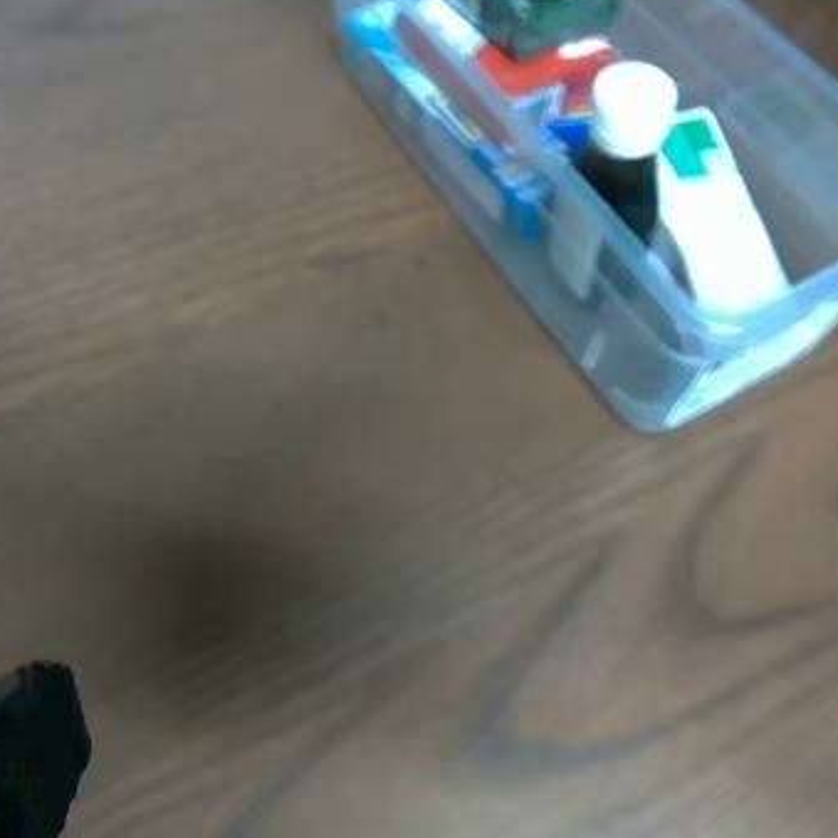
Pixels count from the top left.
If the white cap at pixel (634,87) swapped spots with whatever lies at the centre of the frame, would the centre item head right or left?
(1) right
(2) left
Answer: 1
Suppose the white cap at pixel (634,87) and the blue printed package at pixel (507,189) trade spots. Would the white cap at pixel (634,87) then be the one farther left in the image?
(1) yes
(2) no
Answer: 1
